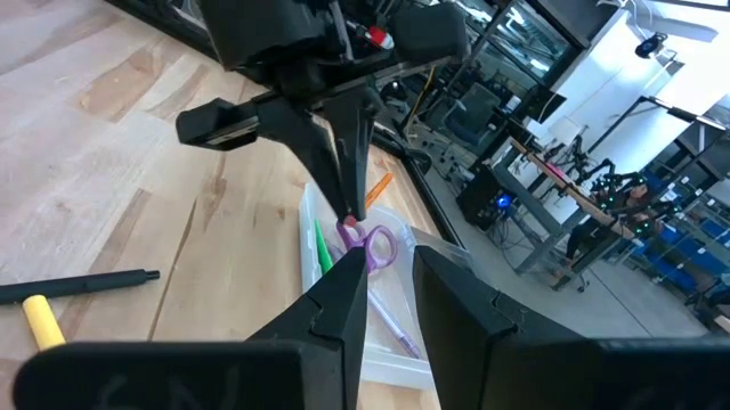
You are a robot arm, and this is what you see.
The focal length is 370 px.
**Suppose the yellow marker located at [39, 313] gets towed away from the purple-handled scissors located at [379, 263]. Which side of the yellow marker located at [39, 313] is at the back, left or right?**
right

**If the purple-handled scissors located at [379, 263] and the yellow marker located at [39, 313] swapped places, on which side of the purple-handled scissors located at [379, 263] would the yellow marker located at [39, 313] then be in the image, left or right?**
right

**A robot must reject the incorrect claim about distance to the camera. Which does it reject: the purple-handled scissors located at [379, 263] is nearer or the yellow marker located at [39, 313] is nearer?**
the purple-handled scissors is nearer

